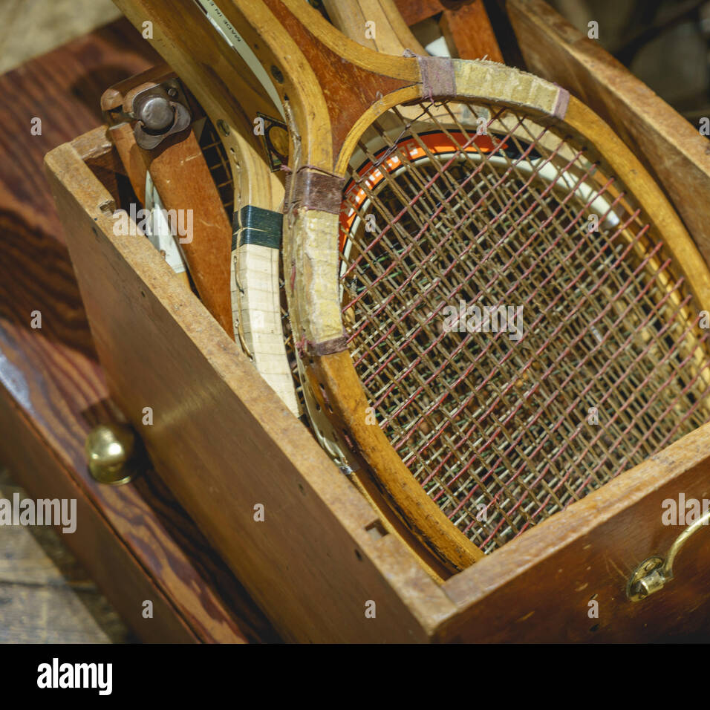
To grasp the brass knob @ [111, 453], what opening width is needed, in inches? 1.4 inches
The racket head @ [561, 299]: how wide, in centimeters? 21.8 centimeters
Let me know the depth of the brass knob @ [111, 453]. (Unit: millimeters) 876 millimeters
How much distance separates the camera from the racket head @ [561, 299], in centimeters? 84.3 centimeters
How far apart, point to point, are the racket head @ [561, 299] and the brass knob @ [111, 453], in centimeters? 27.6 centimeters
